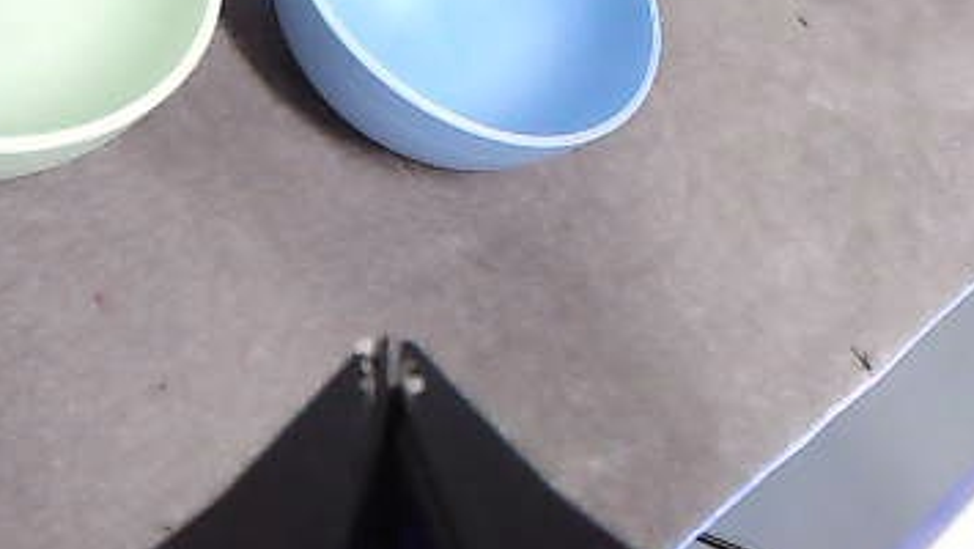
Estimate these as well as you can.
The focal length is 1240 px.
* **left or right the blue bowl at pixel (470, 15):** right
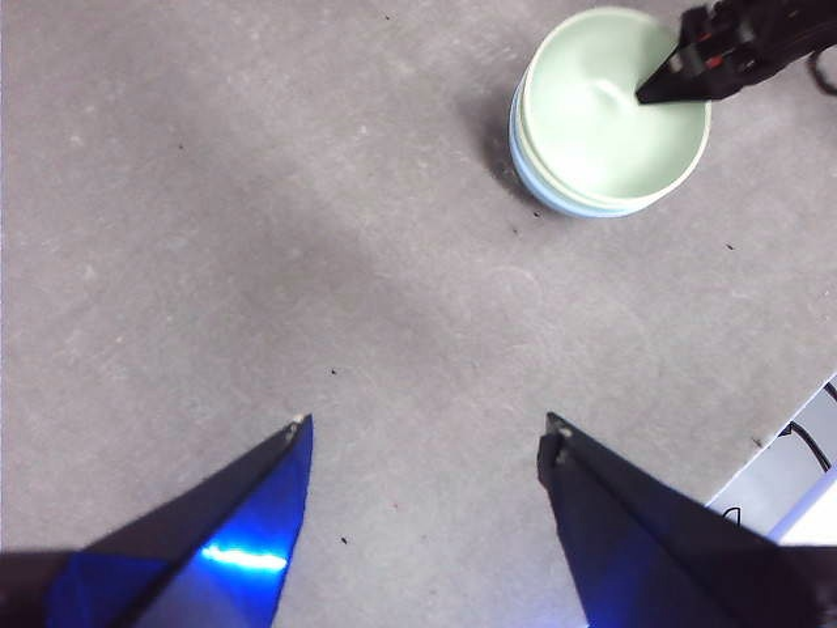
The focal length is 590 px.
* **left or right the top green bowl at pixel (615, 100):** right
